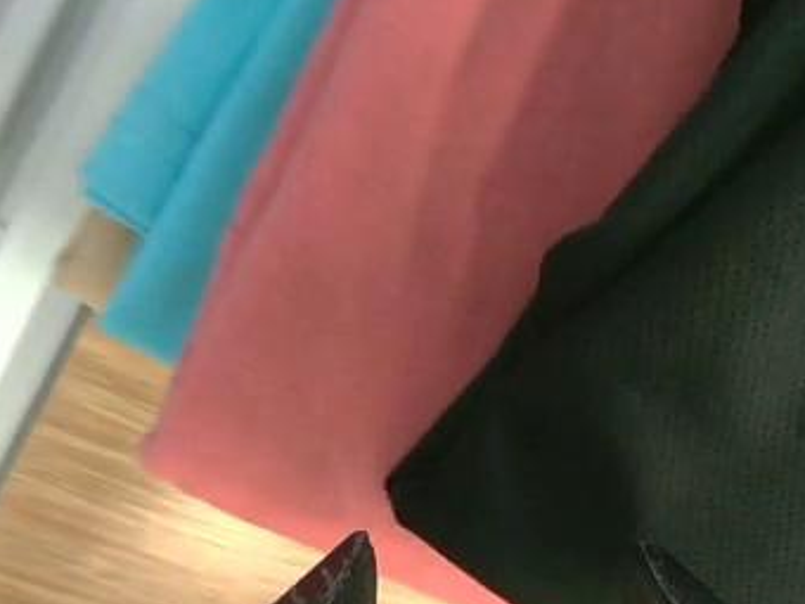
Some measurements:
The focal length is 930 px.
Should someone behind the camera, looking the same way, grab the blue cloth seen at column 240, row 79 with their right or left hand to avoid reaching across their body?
left
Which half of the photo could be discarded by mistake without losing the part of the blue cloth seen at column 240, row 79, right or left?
right
